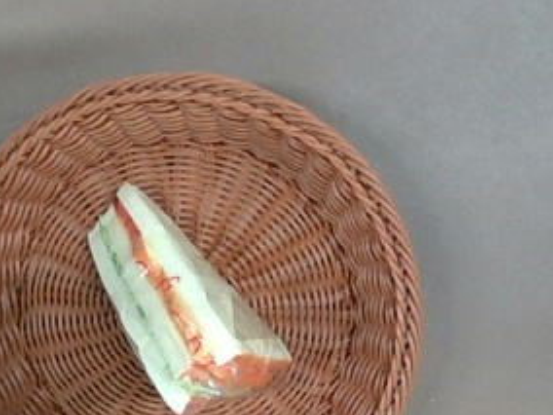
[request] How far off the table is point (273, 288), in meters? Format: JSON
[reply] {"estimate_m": 0.017}
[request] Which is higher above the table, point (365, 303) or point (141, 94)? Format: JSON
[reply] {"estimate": "point (141, 94)"}
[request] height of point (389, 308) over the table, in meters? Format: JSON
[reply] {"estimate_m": 0.048}
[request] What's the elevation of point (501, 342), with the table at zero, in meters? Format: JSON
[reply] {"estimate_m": 0.000}
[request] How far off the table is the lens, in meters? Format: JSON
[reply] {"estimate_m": 0.499}
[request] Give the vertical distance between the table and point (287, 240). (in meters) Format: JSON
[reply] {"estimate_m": 0.015}
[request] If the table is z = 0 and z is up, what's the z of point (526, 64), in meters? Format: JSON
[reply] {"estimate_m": 0.000}
